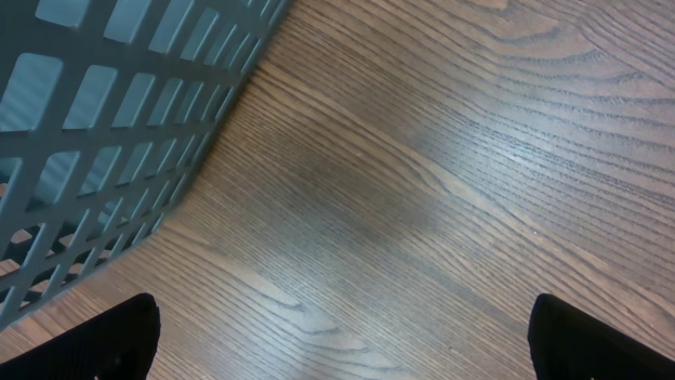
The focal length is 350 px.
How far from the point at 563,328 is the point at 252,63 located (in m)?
0.258

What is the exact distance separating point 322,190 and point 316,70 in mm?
94

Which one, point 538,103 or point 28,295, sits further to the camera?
point 538,103

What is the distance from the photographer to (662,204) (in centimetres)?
24.6

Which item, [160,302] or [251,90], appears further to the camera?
[160,302]

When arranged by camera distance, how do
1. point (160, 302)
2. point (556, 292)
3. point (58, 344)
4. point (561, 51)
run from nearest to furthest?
1. point (58, 344)
2. point (561, 51)
3. point (556, 292)
4. point (160, 302)

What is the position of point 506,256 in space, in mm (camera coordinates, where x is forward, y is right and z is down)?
(271, 131, 51)

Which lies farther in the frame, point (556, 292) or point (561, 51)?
point (556, 292)

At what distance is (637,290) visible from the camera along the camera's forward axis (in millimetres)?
258

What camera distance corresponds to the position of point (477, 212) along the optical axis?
0.270m

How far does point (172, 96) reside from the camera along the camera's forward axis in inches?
8.21

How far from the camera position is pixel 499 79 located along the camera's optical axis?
0.252 meters

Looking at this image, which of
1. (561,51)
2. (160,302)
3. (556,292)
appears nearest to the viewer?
(561,51)

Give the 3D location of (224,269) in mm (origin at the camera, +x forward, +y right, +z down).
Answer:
(316, -102, 71)

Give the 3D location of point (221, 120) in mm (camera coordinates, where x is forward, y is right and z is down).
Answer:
(283, -94, -56)

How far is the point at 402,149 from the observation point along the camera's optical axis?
0.272 m

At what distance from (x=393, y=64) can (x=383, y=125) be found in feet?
0.149

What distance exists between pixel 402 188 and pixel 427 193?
0.064 feet

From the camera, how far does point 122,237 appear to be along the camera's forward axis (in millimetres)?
251

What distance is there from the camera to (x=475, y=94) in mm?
256

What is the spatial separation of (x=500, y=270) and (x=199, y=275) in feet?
0.849

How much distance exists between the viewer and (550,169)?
0.255m

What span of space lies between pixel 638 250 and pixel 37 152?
1.186ft
